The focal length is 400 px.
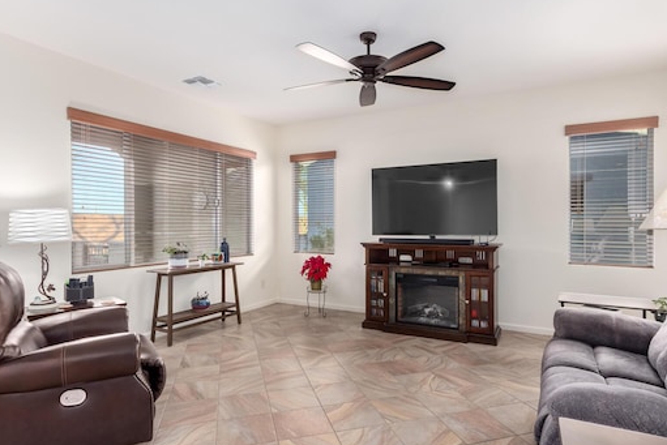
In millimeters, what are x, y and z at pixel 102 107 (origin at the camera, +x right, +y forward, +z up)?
(-2085, 3702, 1041)

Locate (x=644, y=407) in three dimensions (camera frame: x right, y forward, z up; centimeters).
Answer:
(100, 129, -60)

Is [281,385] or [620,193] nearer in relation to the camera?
[281,385]

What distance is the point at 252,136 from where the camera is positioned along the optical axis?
17.7 feet

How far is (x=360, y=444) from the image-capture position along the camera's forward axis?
217cm

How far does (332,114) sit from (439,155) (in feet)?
4.84

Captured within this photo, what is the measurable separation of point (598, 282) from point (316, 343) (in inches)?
111

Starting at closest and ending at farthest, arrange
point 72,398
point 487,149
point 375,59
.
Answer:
point 72,398 < point 375,59 < point 487,149

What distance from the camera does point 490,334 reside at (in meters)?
3.87

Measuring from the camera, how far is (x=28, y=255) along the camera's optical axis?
3188 millimetres

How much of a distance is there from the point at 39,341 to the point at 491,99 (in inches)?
175

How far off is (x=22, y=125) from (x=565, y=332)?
415 cm

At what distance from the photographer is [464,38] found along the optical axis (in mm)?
3026

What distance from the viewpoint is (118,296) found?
383cm

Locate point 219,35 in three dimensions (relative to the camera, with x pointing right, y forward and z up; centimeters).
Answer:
(-84, 302, 139)

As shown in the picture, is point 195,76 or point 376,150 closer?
point 195,76

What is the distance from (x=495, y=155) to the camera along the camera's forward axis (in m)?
4.35

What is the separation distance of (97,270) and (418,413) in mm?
2969

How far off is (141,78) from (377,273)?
10.2 ft

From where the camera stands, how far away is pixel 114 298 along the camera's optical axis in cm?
350

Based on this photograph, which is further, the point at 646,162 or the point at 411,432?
the point at 646,162

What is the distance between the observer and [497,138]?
4.34 meters

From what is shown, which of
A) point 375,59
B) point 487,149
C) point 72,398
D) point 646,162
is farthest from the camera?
point 487,149
